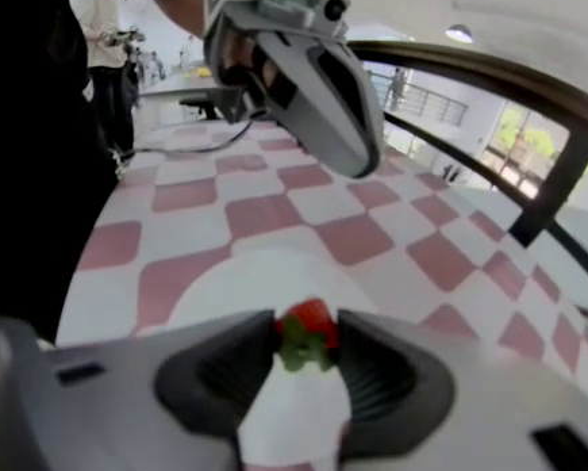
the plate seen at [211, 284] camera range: 0.156 m.
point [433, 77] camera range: 4.207 m.
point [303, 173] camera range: 0.316 m.
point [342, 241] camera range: 0.220 m.
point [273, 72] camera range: 0.101 m.
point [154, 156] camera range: 0.313 m.
